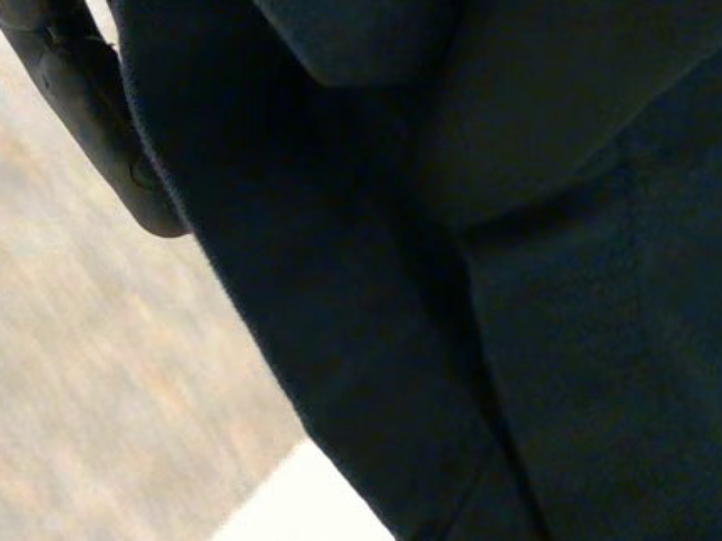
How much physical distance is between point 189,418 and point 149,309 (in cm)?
11.3

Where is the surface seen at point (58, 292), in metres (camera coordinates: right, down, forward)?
(-0.258, 0.019, 0.552)

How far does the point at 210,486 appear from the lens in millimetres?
641

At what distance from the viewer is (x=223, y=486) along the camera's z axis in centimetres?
64.8

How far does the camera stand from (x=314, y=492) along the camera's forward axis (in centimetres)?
59.6

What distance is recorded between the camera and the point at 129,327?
57.9cm

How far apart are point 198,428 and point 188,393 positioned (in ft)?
0.12

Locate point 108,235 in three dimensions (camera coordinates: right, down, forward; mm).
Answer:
(-218, -31, 561)

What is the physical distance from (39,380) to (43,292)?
7.6 cm

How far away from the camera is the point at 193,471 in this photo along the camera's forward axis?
62.9 centimetres

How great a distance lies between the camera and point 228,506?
25.70 inches

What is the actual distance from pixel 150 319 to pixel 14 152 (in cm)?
18.1

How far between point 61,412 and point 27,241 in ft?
0.50

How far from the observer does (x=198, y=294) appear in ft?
1.96

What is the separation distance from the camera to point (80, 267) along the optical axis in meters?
0.56

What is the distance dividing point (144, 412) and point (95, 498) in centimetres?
8.9

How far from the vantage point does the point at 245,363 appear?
631 mm

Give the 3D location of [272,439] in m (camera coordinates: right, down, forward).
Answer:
(-0.089, 0.168, 0.669)
